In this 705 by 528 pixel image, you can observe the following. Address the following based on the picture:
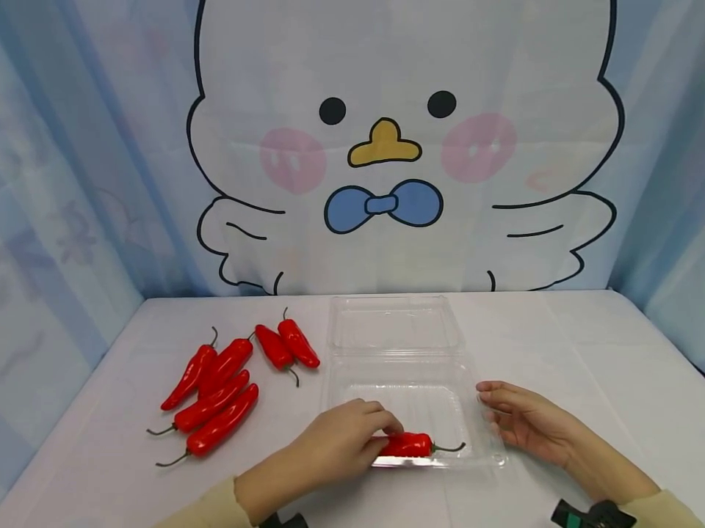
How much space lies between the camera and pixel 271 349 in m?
0.60

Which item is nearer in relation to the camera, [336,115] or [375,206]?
[336,115]

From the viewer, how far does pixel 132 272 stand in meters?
0.71

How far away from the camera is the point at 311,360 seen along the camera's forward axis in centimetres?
58.4

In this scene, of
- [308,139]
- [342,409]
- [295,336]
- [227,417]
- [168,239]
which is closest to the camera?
[342,409]

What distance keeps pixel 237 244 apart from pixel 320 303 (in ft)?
0.73

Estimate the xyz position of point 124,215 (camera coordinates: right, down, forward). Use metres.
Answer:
(-0.455, -0.107, 0.686)

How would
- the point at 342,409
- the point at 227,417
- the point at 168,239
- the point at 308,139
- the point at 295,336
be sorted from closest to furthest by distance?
the point at 342,409 < the point at 227,417 < the point at 308,139 < the point at 295,336 < the point at 168,239

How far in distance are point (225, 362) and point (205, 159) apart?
0.39 metres

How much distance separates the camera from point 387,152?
1.965ft

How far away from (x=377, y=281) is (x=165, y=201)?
1.422 ft

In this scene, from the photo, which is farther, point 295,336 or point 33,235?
point 295,336

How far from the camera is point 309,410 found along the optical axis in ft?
1.73

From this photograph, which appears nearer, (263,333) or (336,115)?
(336,115)

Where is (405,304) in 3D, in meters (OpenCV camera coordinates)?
(0.104, 0.089, 0.707)

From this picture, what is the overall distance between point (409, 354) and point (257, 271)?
37.2cm

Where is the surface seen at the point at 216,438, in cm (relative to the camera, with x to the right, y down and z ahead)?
(-18.8, 26.6, 47.9)

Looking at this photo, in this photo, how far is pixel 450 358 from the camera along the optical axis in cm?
60.6

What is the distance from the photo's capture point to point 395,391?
56.2cm

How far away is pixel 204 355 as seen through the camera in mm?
587

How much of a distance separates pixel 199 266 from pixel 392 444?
510 millimetres

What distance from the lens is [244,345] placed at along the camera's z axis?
61.7 cm

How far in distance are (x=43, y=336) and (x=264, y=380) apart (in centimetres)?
32.6
